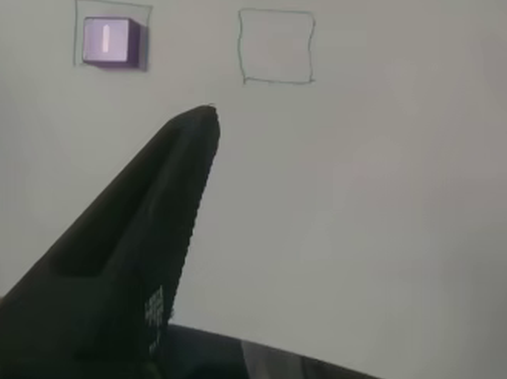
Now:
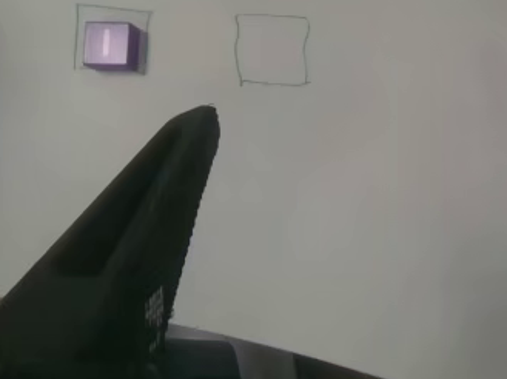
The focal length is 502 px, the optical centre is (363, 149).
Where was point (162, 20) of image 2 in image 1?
[163, 15]
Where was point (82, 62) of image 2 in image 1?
[81, 59]
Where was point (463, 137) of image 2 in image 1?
[471, 138]
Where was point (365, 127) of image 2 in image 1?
[372, 126]
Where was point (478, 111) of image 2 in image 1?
[488, 111]
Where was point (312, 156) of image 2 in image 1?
[317, 156]
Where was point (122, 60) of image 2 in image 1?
[122, 57]
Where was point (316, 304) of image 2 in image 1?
[321, 306]
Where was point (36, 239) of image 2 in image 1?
[38, 239]
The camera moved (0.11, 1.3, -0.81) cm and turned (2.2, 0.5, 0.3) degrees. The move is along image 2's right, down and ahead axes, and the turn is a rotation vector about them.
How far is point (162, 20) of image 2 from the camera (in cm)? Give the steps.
Same point in image 1: (163, 15)
Lens distortion: small
Without the rotation = (163, 15) rotated by (-2.2, -0.5, -0.3) degrees = (159, 36)
Parallax in y = 36 - 20 = 16 px
Pixels from centre = 36 - 149 = -113 px
Depth = (focal length * move down - pixels from centre * move ahead) / parallax = (502 * 1.3 - (-113) * (-0.81)) / 16 = (652.6 - 91.53) / 16 = 561.07 / 16 = 35.1 cm
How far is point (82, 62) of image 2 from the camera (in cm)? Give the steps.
Same point in image 1: (81, 59)
Lens distortion: small
Without the rotation = (81, 59) rotated by (-2.2, -0.5, -0.3) degrees = (77, 80)
Parallax in y = 80 - 62 = 18 px
Pixels from centre = 80 - 149 = -69 px
Depth = (focal length * move down - pixels from centre * move ahead) / parallax = (502 * 1.3 - (-69) * (-0.81)) / 18 = (652.6 - 55.89) / 18 = 596.71 / 18 = 33.2 cm
